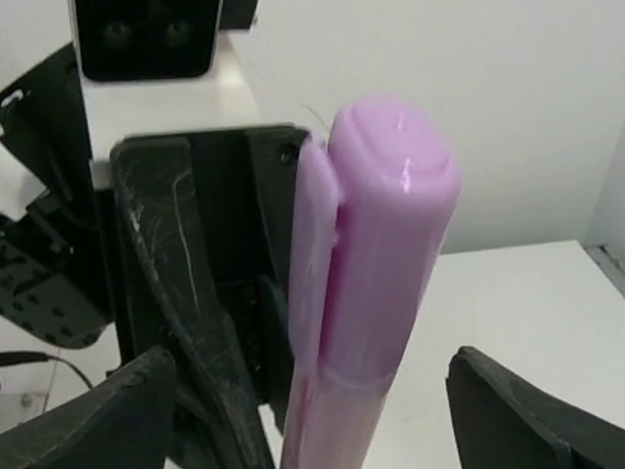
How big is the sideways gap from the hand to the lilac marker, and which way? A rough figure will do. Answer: 9 mm to the right
